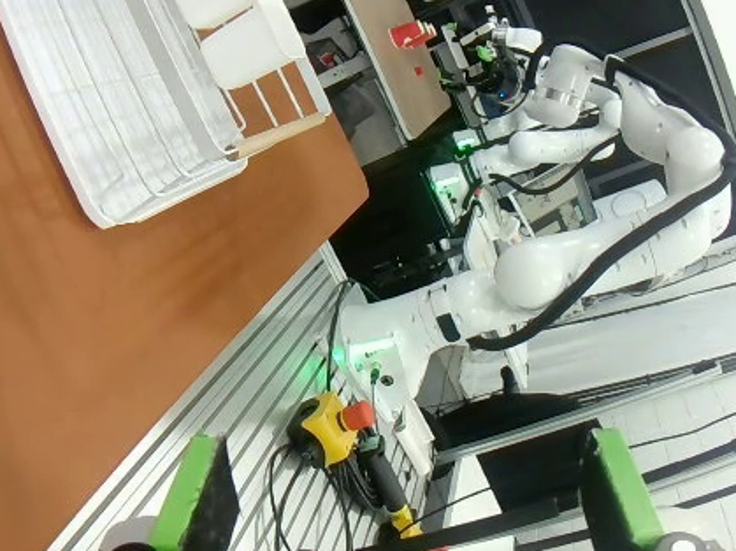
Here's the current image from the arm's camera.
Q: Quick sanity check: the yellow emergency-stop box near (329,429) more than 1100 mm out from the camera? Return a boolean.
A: false
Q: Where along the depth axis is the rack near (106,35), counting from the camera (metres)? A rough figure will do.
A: 0.60 m
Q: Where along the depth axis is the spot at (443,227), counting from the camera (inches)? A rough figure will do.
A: 84 in
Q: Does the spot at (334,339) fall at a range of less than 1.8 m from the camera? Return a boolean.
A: true
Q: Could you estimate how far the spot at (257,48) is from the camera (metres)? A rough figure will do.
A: 0.67 m
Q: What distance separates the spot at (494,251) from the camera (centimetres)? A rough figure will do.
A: 245 cm
